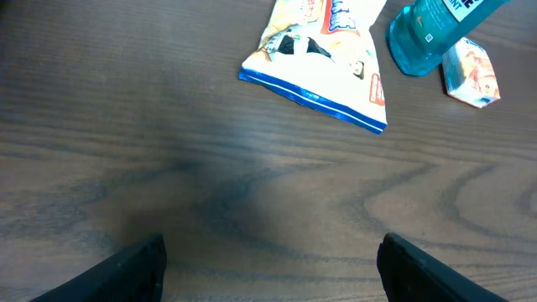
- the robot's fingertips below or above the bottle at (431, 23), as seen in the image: below
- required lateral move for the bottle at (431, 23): right
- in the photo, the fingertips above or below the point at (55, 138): below
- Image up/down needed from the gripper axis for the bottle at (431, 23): up
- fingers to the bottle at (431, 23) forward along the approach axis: 22 cm
